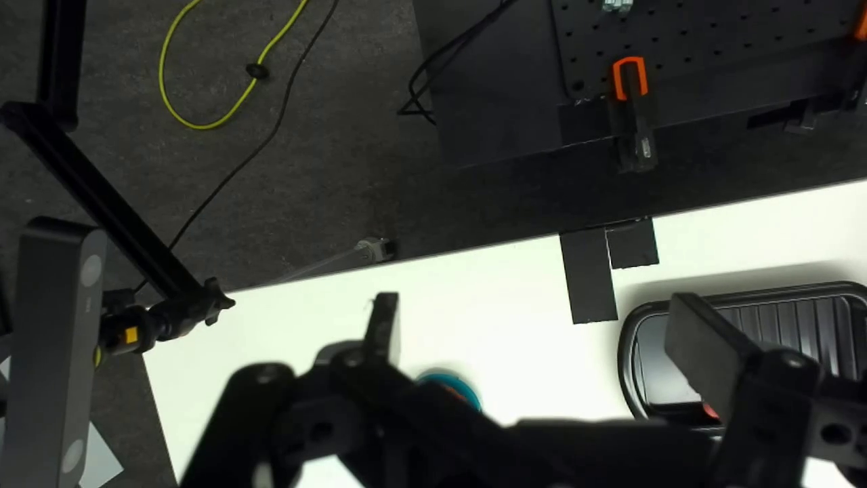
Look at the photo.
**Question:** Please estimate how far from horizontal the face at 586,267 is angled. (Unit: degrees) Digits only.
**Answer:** 4

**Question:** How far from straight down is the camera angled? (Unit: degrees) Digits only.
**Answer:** 19

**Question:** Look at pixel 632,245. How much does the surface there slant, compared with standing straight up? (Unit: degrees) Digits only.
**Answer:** 83

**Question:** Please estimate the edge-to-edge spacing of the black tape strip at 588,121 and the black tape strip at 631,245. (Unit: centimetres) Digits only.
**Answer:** 9.8

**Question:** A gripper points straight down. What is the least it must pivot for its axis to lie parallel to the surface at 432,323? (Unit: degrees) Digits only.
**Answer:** 90

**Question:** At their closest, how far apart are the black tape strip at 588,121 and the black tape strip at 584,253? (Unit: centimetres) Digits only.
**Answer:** 9.8

